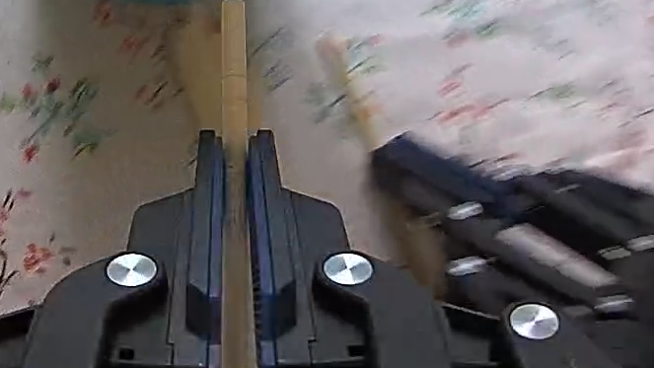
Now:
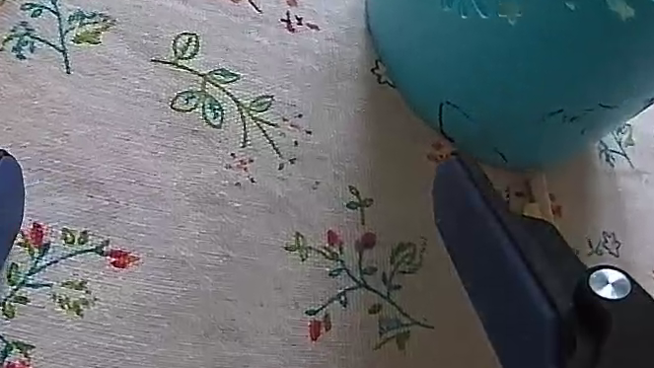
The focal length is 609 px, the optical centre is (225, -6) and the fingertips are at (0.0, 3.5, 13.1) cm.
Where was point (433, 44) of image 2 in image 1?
out of view
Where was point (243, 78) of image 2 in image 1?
out of view
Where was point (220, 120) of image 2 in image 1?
out of view
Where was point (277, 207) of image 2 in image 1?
out of view
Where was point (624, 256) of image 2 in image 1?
[294, 46]
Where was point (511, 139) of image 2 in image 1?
out of view
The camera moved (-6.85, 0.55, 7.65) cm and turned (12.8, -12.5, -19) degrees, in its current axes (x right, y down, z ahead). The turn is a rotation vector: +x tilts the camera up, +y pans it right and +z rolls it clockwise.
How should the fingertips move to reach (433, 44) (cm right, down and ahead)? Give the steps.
Match in image 1: out of view, so can't triangulate
Estimated depth ≈ 16.2 cm
Right of the camera ≈ 5.8 cm
Down from the camera ≈ 1.4 cm
Offset = (right, down, depth) − fingertips = (5.8, 1.4, 16.2) − (0.0, 3.5, 13.1) = (5.8, -2.1, 3.1) cm
Between the fingers? no
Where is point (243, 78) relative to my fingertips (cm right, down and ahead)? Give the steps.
Match in image 1: out of view, so can't triangulate
Estimated depth ≈ 16.1 cm
Right of the camera = (x − centre x) × depth / focal length = (243 − 225) × 16.1 / 609 = 0.5 cm
Down from the camera = (y − centre y) × depth / focal length = (78 − (-6)) × 16.1 / 609 = 2.2 cm
Offset = (right, down, depth) − fingertips = (0.5, 2.2, 16.1) − (0.0, 3.5, 13.1) = (0.5, -1.3, 3.0) cm
Between the fingers? no
